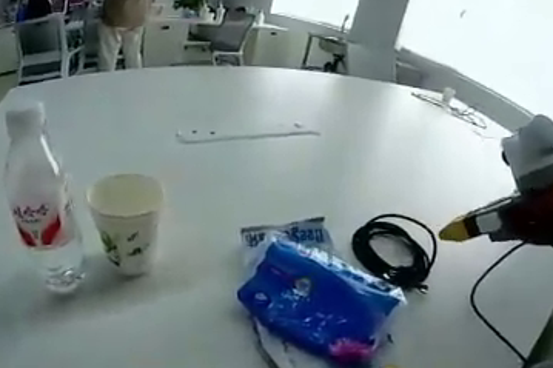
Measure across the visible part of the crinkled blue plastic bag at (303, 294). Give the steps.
Real size ≈ 13.0 cm
Endpoints: (255, 269), (383, 336)
Apparent size = √((383 − 255)² + (336 − 269)²) = 144 px
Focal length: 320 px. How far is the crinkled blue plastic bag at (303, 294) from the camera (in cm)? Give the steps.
Distance = focal length × real size ÷ apparent size = 320 × 13.0 ÷ 144 = 28.9 cm
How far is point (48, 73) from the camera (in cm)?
168.1
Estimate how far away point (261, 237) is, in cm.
34.7
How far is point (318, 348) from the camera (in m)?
0.261
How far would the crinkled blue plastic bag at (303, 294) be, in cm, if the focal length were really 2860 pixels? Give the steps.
Distance = focal length × real size ÷ apparent size = 2860 × 13.0 ÷ 144 = 258.2 cm
